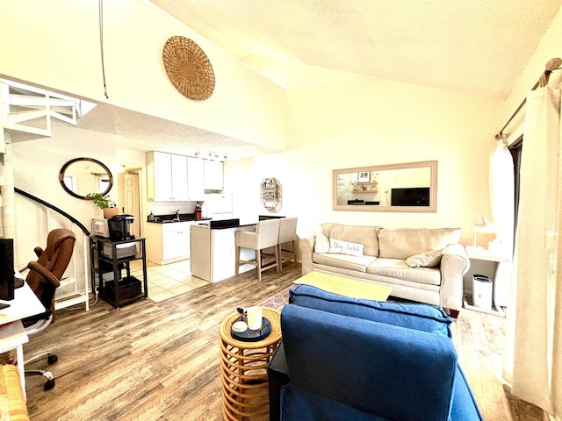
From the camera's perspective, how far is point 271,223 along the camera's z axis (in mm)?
3961

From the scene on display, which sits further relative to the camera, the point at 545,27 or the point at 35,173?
the point at 35,173

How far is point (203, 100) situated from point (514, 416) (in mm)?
3989

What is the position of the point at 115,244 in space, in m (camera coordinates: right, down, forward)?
(-1.98, 0.40, 2.88)

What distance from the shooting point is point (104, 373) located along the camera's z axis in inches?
73.0

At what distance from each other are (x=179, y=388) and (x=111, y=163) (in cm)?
322

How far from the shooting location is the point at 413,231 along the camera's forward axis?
11.2 feet

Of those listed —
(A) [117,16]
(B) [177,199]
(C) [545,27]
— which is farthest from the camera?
(B) [177,199]

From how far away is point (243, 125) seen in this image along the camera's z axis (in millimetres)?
3734

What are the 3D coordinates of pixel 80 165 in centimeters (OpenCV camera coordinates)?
(-272, -61, 325)

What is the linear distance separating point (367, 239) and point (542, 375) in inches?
91.4

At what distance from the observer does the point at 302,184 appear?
15.7ft

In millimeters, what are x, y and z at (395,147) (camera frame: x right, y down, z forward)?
(1784, -978, 3738)

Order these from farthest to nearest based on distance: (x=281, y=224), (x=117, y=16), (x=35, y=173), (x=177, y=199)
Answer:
(x=177, y=199)
(x=281, y=224)
(x=35, y=173)
(x=117, y=16)

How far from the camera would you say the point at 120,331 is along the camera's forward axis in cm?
241

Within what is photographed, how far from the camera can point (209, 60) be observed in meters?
3.15

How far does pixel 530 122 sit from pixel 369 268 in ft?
6.99

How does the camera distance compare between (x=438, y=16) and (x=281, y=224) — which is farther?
(x=281, y=224)

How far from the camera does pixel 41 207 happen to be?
9.57 feet

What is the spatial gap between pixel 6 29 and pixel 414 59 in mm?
3393

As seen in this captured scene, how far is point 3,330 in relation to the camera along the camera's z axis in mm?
1377

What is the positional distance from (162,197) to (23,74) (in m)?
3.17

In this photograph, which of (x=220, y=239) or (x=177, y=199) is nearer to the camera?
(x=220, y=239)
